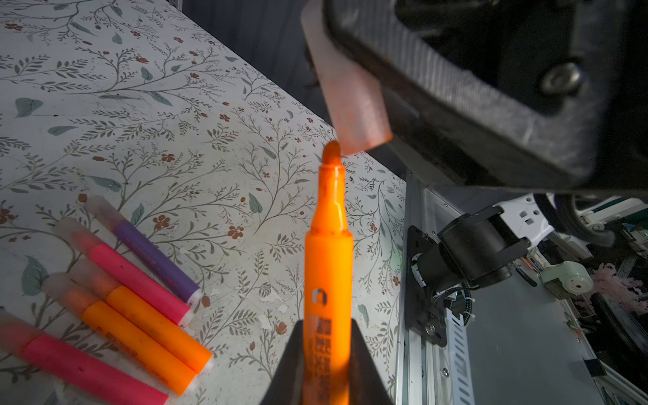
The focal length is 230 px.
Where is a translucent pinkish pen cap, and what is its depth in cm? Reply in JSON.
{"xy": [68, 228], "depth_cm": 19.4}
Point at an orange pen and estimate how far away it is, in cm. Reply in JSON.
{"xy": [329, 238], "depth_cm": 6.5}
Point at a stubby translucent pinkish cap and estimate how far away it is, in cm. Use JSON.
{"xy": [61, 289], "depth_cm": 17.2}
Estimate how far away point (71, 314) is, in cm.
17.3
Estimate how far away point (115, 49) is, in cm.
35.0
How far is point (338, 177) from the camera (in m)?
0.07
